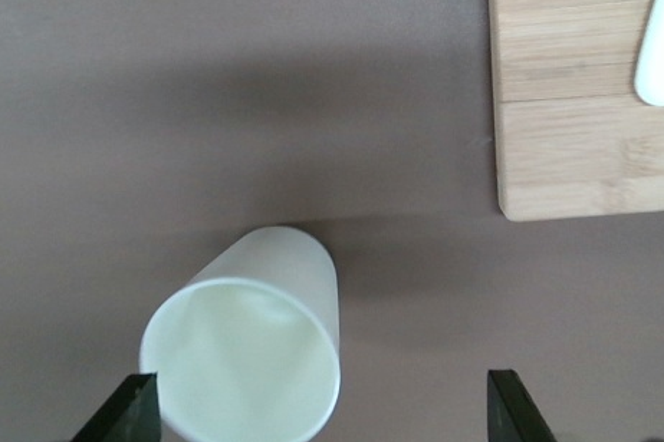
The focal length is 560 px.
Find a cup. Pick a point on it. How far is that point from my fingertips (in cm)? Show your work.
Where the fingertips would meet: at (322, 379), depth ≈ 16.4 cm
Cup: at (243, 343), depth ≈ 26.2 cm
Ahead = object depth - fingertip depth = 26.2 - 16.4 = 9.8 cm
Right of the fingertips ≈ -4.4 cm
Down from the fingertips ≈ 1.9 cm
Distance = sqrt(ahead^2 + right^2 + down^2) = sqrt(9.8^2 + (-4.4)^2 + 1.9^2) = 10.9 cm
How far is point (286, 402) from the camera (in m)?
0.233
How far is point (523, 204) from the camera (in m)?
0.250
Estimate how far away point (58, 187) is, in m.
0.277
